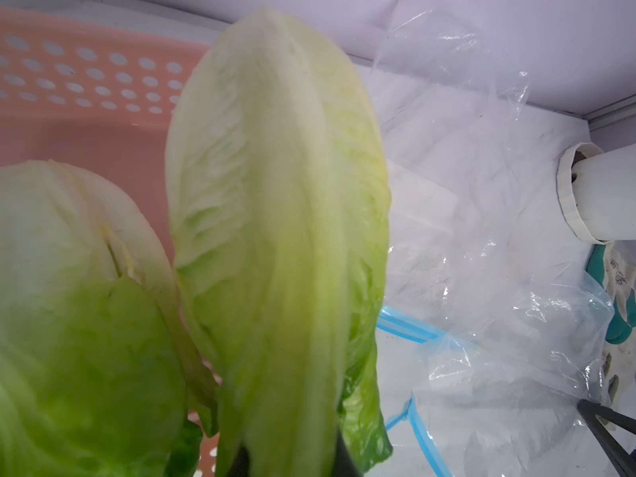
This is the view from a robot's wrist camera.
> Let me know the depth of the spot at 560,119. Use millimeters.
514 millimeters
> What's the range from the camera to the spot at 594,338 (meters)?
0.456 meters
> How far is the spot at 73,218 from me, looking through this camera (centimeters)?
11.1 centimeters
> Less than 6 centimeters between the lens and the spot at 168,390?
no
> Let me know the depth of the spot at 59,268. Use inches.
3.9 inches
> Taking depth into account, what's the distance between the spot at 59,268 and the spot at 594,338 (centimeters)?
65.6 centimeters
